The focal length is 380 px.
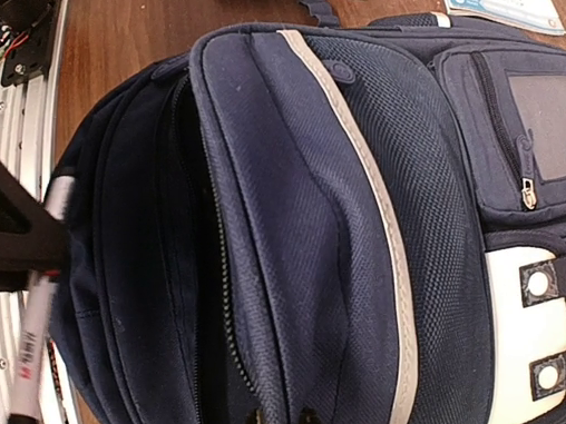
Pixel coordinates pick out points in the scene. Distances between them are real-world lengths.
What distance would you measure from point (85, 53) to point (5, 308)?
0.896 feet

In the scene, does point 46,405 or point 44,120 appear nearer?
point 46,405

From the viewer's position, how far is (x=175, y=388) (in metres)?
0.148

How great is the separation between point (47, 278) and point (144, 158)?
70 millimetres

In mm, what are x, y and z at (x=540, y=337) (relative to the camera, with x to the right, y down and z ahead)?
(144, 69, 169)

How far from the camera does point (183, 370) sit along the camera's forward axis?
15.0 centimetres

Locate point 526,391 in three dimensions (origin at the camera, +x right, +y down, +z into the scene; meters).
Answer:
(0.139, 0.100, 0.167)

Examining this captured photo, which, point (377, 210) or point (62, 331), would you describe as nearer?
point (377, 210)

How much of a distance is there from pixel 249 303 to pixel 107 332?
0.311 ft

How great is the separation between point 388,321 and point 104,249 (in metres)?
0.114

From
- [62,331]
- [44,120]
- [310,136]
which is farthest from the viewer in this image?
[44,120]

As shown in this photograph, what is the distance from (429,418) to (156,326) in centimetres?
12.3

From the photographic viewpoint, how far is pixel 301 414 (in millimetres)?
83

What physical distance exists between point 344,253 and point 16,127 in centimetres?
38.3

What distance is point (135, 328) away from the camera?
0.479ft

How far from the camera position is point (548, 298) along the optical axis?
0.559ft

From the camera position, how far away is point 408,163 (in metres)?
0.154

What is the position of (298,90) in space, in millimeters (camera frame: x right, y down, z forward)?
(6, -44, 133)

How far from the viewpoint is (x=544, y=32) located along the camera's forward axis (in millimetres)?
320

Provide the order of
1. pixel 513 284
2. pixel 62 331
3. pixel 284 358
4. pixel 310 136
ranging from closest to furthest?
pixel 284 358 < pixel 310 136 < pixel 62 331 < pixel 513 284

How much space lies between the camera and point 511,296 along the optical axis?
0.172 meters

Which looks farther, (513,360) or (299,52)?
(513,360)

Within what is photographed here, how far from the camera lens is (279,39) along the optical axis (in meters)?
0.144
